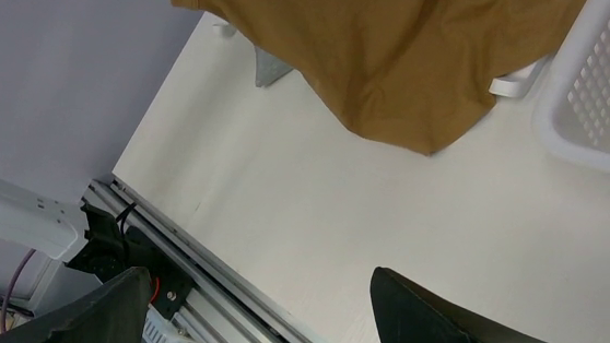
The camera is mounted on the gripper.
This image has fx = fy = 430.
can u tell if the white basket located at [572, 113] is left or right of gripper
right

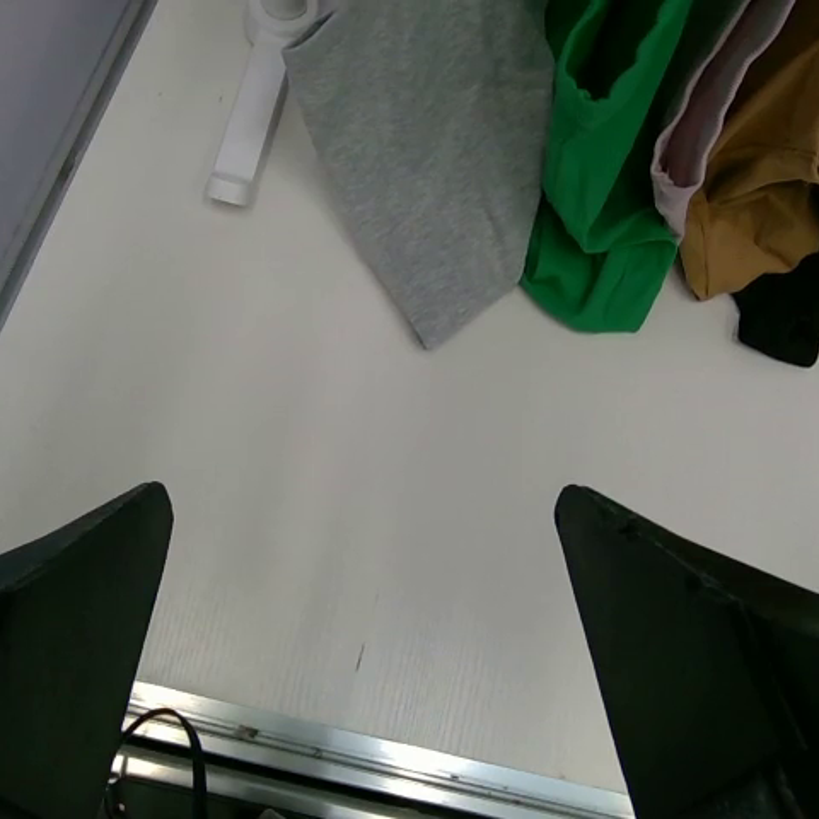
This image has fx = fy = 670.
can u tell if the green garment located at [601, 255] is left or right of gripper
right

